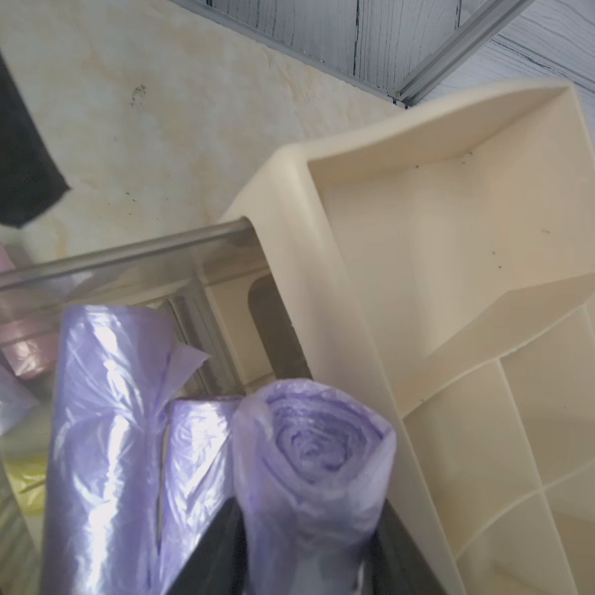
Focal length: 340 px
[request] Does the purple roll @ 125,366 lie within pixel columns 0 to width / 2?
Options: no | yes
[reply] yes
[request] If the picture were mirrored top-to-bottom, would the lilac roll @ 199,486 then sit nearer the bottom edge than the purple roll @ 125,366?
Options: no | yes
[reply] no
[request] With a gradient filter shading the upper part of the frame, which of the lilac roll @ 199,486 or the purple roll @ 125,366 receives heavier shading?
Options: the purple roll | the lilac roll
[reply] the purple roll
[request] If the picture stays fixed, which way must the frame move to put the lilac roll @ 199,486 in the centre, right or left?
Options: left | right
[reply] left
